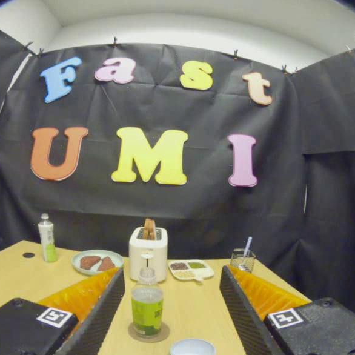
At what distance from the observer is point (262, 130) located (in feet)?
3.196

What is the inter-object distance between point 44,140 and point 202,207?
0.893m

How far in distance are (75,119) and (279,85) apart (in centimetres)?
128.3

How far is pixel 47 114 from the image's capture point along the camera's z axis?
32.97 inches

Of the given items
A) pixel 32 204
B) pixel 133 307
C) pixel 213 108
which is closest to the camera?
pixel 133 307

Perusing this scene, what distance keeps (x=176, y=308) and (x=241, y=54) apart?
64.80 inches

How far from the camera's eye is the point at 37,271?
0.462 metres

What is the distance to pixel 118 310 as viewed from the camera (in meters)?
0.355

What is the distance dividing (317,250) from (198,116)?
3.460ft

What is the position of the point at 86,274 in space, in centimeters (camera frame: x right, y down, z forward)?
(-30.6, 37.1, 52.7)

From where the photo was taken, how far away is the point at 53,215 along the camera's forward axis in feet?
2.542

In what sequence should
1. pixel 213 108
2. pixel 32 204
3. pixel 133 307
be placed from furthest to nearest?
pixel 213 108 → pixel 32 204 → pixel 133 307

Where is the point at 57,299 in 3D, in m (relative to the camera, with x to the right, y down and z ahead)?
(-0.070, 0.081, 0.074)

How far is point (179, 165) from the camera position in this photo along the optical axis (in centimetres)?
91.0

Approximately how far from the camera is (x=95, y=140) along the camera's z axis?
0.871 m

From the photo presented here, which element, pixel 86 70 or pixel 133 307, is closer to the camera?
pixel 133 307

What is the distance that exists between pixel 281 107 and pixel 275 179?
53.3 cm

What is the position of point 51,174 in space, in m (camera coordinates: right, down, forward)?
(-0.608, -0.028, 0.802)

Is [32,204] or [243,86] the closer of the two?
[32,204]

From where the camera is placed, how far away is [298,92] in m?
1.004

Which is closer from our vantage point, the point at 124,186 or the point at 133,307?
the point at 133,307

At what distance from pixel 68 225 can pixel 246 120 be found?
109.6cm

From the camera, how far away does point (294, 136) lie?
0.995m
